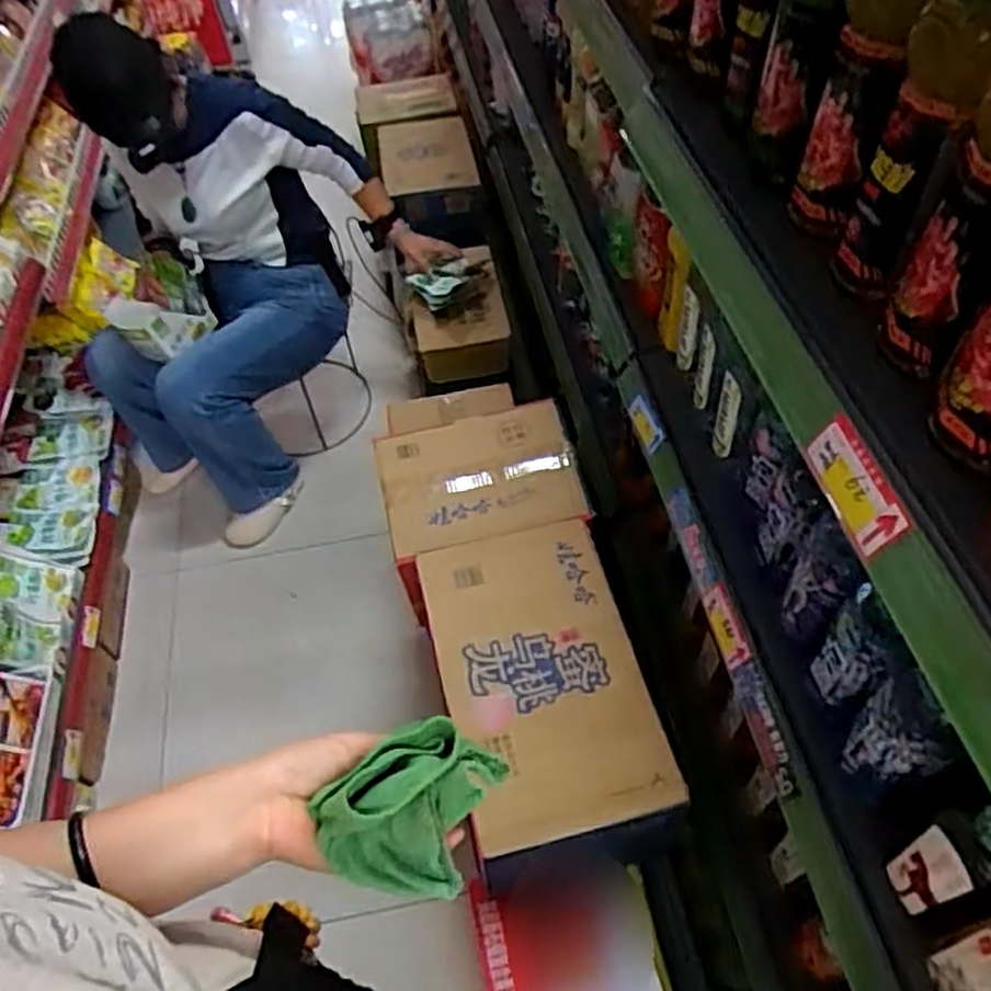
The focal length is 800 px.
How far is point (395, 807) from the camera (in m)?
0.438
